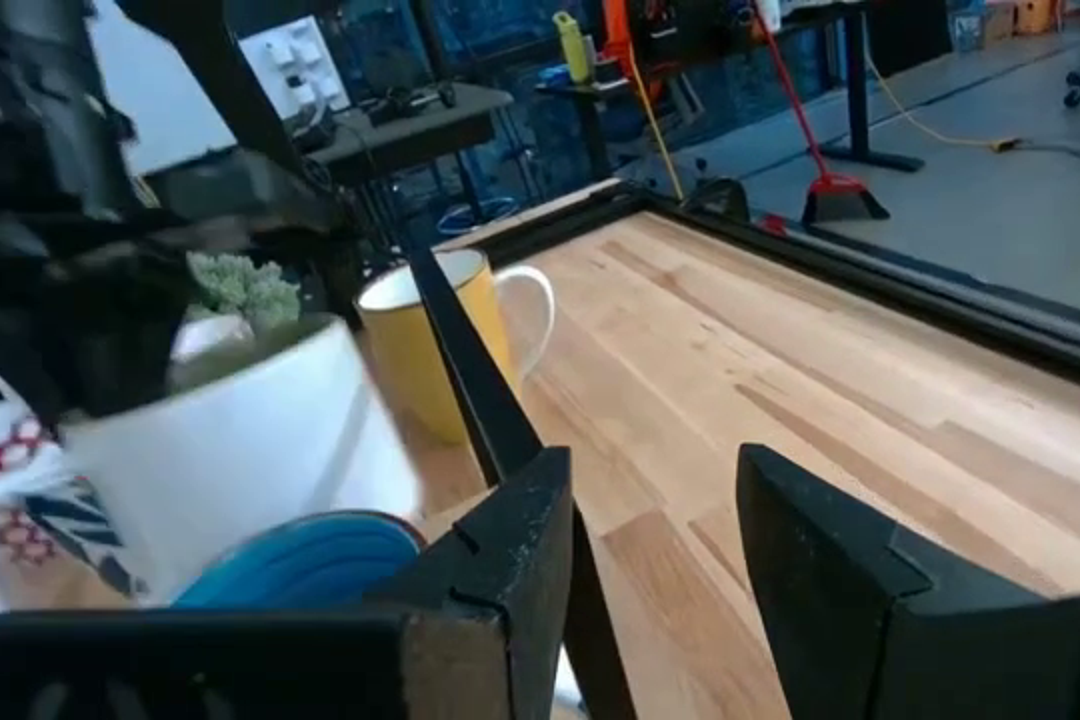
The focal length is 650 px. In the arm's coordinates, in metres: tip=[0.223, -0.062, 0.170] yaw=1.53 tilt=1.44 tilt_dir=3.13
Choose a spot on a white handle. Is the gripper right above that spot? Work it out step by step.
White handle: pixel (37, 479)
Spot straight below the gripper: below the image
Error right in the image ≈ -0.355 m
Error up in the image ≈ 0.197 m
Image right, in the arm's axes = (cos(yaw), sin(yaw)) = (cos(1.53), sin(1.53)) = (0.041, 0.999)
Image up, in the arm's axes = (-sin(yaw), cos(yaw)) = (-0.999, 0.041)
Move = error right × image right + error up × image up = -0.355 × (0.041, 0.999) + 0.197 × (-0.999, 0.041) = (-0.211, -0.347) m
New position = tip + move = (0.223, -0.062) + (-0.211, -0.347) = (0.012, -0.409) m
Distance to move = √((-0.211)² + (-0.347)²) = 0.406 m
Lined up (within 0.02 m)? 0.406 ≥ 0.02, so no
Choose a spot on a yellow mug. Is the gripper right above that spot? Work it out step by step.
Yellow mug: pixel (397, 337)
Spot straight below the gripper: below the image
Error right in the image ≈ -0.167 m
Error up in the image ≈ 0.291 m
Image right, in the arm's axes = (cos(yaw), sin(yaw)) = (cos(1.53), sin(1.53)) = (0.041, 0.999)
Image up, in the arm's axes = (-sin(yaw), cos(yaw)) = (-0.999, 0.041)
Move = error right × image right + error up × image up = -0.167 × (0.041, 0.999) + 0.291 × (-0.999, 0.041) = (-0.298, -0.155) m
New position = tip + move = (0.223, -0.062) + (-0.298, -0.155) = (-0.075, -0.217) m
Distance to move = √((-0.298)² + (-0.155)²) = 0.336 m
Lined up (within 0.02 m)? 0.336 ≥ 0.02, so no
